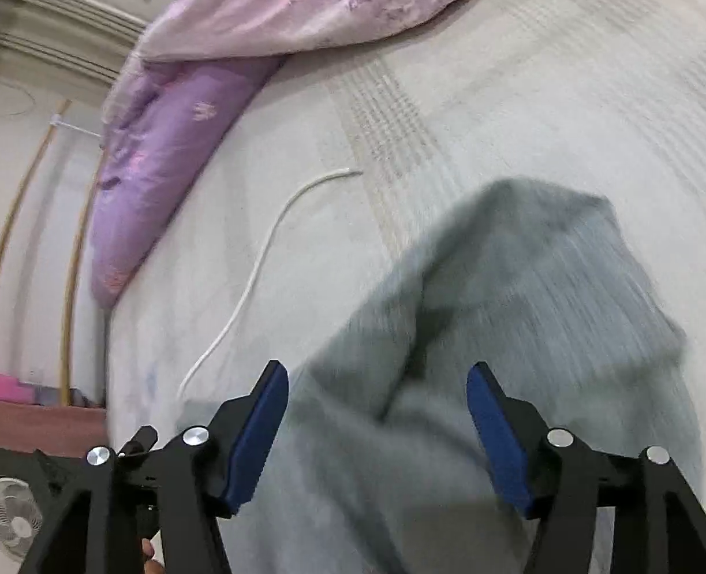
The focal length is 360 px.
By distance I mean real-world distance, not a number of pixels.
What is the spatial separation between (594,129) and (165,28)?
63.1 centimetres

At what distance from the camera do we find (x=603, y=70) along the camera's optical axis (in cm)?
16.9

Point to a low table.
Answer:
[29,421]

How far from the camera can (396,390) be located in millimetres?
222

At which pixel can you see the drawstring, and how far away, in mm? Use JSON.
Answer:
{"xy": [259, 260], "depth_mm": 380}

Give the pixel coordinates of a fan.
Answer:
(11, 521)

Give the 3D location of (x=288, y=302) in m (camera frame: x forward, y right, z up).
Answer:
(0.337, -0.062, -0.015)

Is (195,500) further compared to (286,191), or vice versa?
(286,191)

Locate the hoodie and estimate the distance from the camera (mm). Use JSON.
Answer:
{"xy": [520, 306], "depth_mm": 187}

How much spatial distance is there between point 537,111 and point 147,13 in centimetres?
311.4

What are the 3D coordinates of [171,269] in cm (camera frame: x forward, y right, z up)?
(57.6, -32.5, 3.0)

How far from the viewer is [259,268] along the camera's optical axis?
382mm

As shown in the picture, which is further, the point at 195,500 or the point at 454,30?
the point at 454,30

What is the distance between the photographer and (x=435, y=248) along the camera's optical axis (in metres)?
0.218

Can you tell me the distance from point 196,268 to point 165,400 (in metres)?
0.230

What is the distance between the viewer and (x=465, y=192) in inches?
9.19

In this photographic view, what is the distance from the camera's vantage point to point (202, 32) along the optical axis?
388mm

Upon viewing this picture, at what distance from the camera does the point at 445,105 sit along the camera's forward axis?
0.843 feet

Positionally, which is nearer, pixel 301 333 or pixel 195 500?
pixel 195 500

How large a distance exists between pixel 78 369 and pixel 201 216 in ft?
4.861

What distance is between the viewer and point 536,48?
20.6 centimetres
